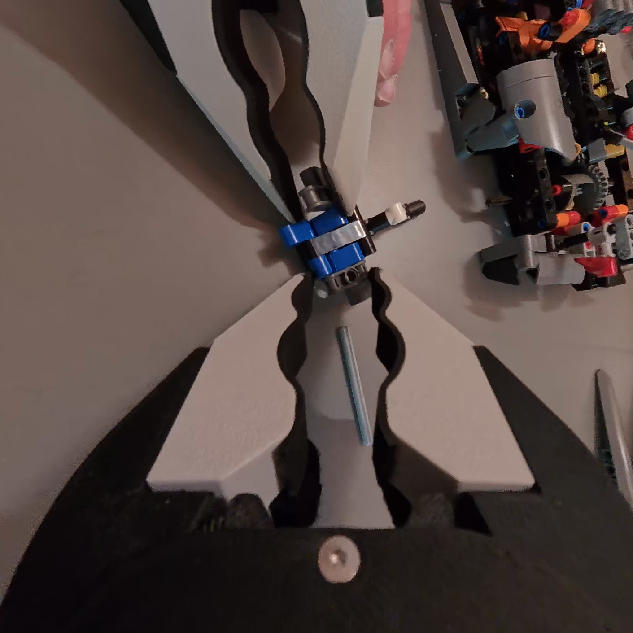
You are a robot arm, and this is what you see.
Which is nearest the camera out of point x=151, y=458 and point x=517, y=5?
[A] point x=151, y=458
[B] point x=517, y=5
A
Need depth of point x=448, y=396 from the camera.
[A] 272 millimeters
[B] 78 millimeters
[C] 146 millimeters
[D] 42 millimeters
B
How do point x=515, y=31 and point x=198, y=495 compare, which is closer to the camera?
[A] point x=515, y=31
[B] point x=198, y=495
B
